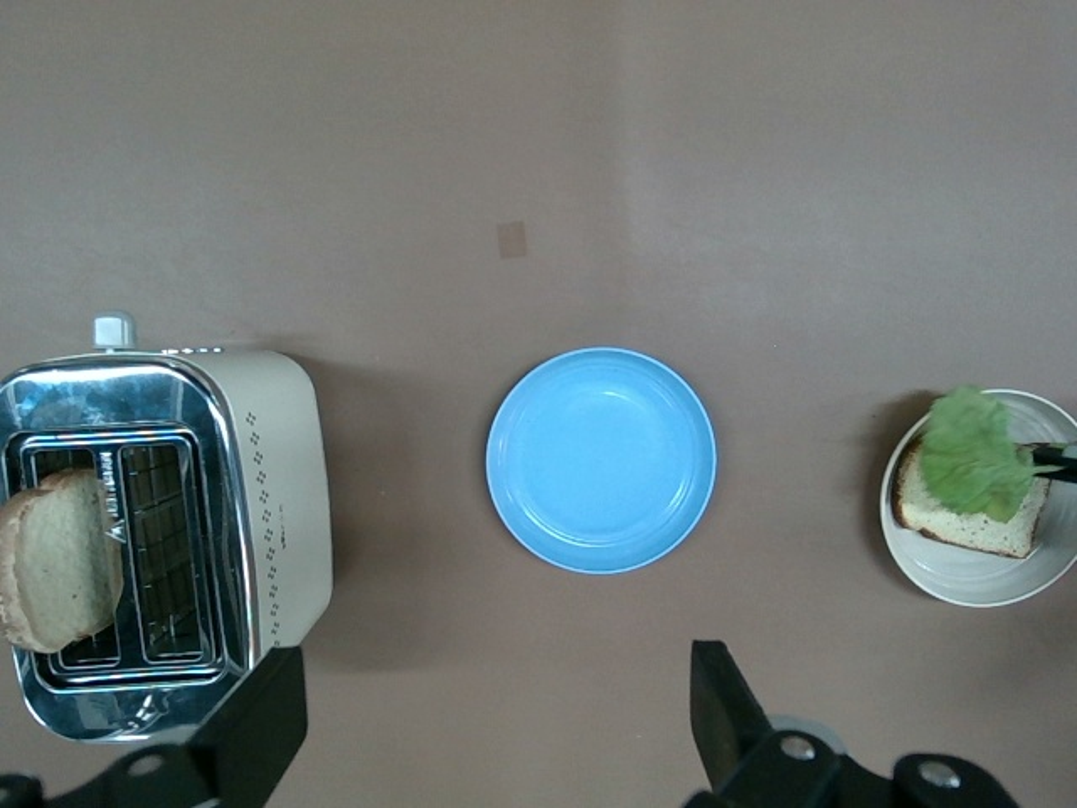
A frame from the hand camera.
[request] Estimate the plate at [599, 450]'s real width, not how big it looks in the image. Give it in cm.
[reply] 20.0
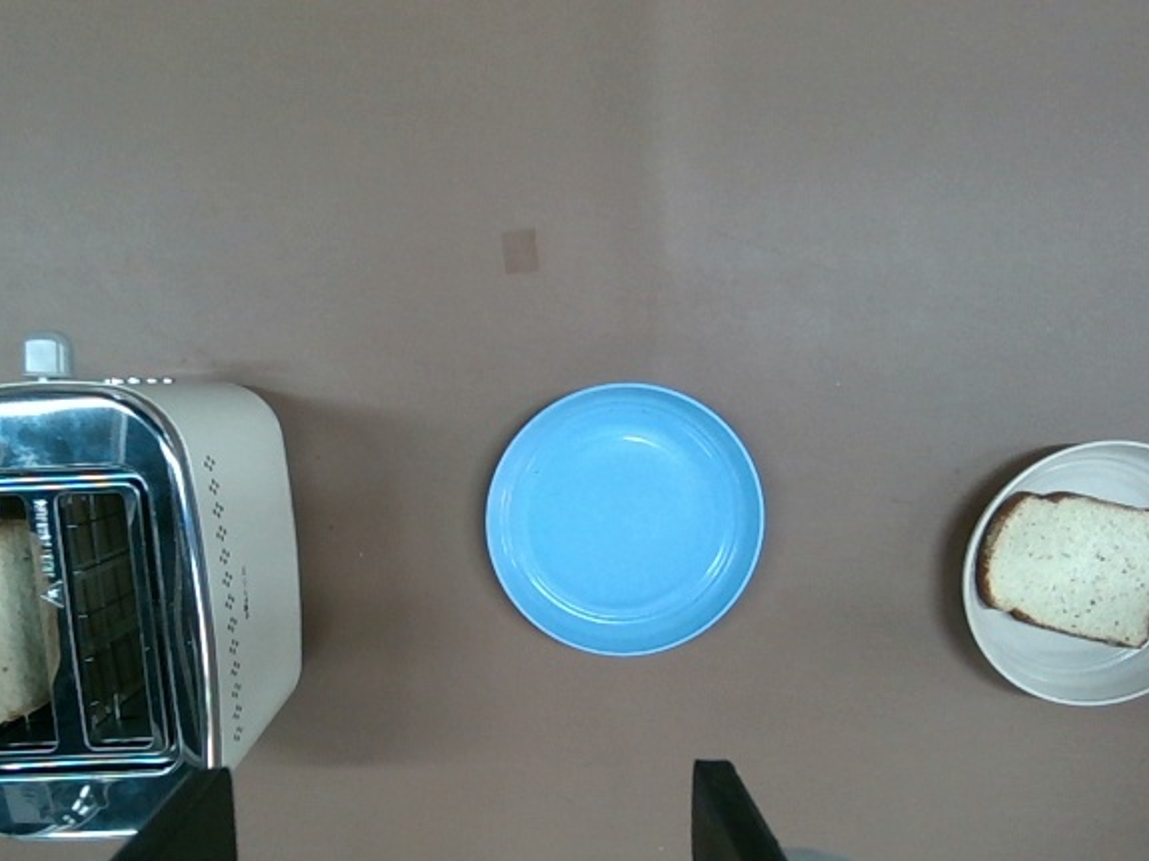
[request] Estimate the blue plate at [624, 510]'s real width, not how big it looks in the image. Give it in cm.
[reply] 19.8
